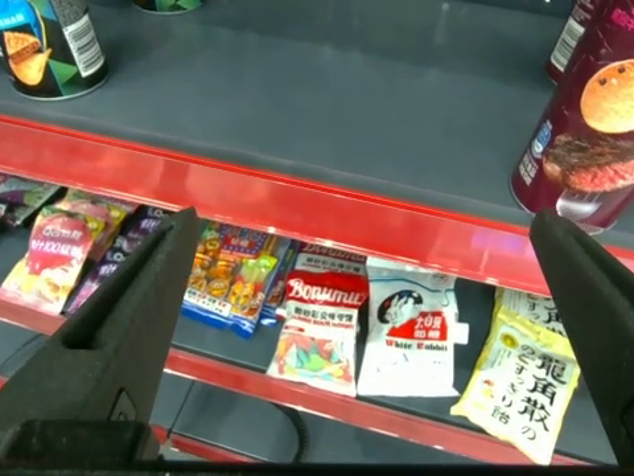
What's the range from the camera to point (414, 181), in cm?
25.7 cm.
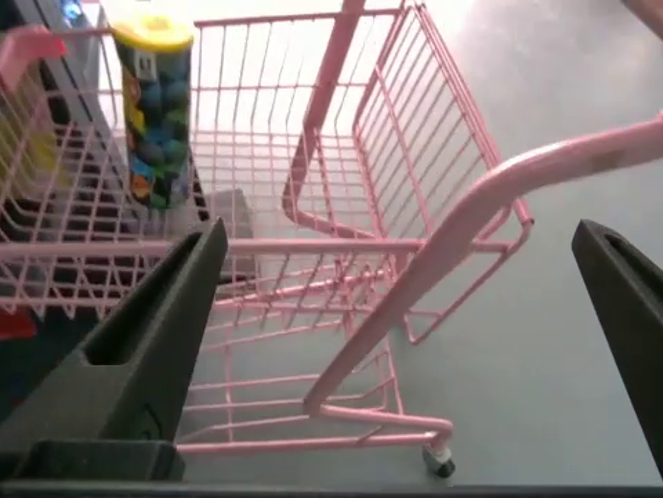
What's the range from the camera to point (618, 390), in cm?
107.8 cm.
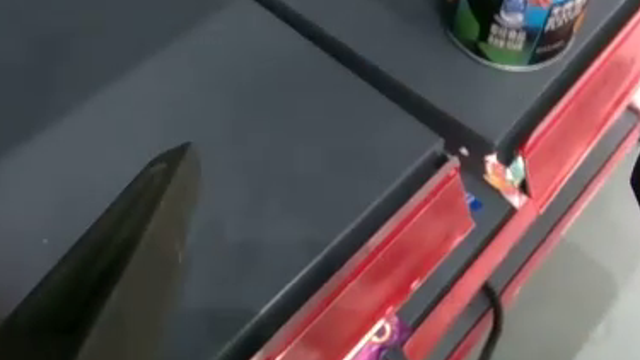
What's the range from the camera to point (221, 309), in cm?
21.2 cm.
